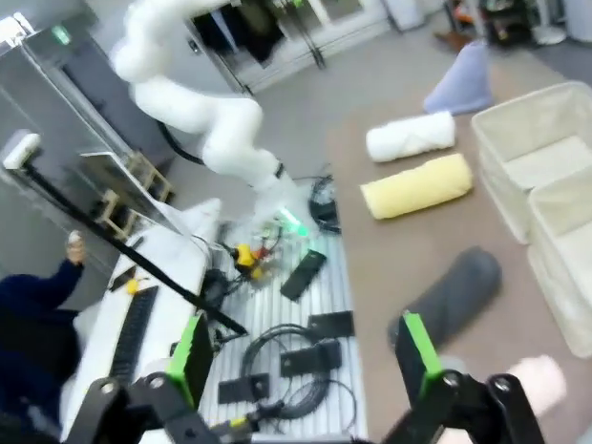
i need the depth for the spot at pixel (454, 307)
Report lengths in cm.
45.6 centimetres

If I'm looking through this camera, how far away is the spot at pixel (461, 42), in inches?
107.9 inches

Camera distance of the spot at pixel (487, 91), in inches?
29.4 inches

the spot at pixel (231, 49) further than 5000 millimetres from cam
Nope

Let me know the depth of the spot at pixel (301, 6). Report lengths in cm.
349.7 centimetres

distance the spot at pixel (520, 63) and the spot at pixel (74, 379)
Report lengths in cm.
343.2 centimetres

